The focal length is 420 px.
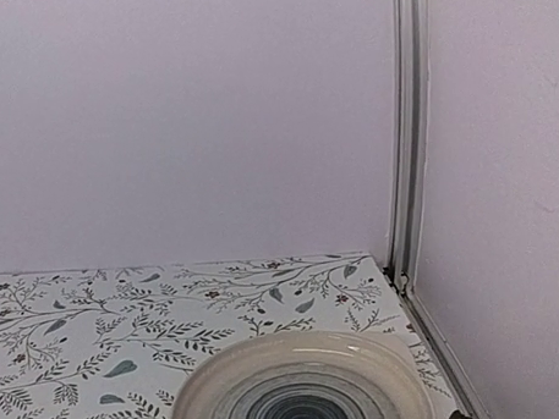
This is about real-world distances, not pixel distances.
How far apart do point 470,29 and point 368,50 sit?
0.14 metres

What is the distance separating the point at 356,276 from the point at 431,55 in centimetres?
26.8

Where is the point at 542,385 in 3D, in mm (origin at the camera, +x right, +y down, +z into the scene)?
(196, 126, 246)

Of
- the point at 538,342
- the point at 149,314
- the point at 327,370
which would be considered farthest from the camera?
the point at 149,314

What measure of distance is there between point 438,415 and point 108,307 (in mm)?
353

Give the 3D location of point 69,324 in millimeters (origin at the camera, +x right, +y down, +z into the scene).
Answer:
(-226, 121, 397)

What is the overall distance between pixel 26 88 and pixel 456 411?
0.56m

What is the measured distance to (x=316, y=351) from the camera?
33.4 cm

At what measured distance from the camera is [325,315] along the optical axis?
40.7 cm

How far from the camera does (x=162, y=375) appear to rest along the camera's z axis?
328 millimetres

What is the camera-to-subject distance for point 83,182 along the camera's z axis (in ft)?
1.57

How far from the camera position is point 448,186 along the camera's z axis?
416 mm

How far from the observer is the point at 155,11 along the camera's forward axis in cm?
42.1

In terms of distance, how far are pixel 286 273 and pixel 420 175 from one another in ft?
0.65

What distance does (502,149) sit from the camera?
0.31 m

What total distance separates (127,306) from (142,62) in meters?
0.28

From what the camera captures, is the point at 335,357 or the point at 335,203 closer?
the point at 335,357

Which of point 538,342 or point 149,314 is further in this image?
point 149,314

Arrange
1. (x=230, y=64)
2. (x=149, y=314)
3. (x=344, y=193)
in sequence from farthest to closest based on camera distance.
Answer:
1. (x=344, y=193)
2. (x=230, y=64)
3. (x=149, y=314)

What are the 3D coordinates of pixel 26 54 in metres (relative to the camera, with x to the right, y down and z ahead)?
(-0.304, -0.194, 0.419)

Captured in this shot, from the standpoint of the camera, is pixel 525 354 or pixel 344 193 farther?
pixel 344 193

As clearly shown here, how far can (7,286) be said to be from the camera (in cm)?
47.2

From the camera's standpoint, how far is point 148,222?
50.4 cm
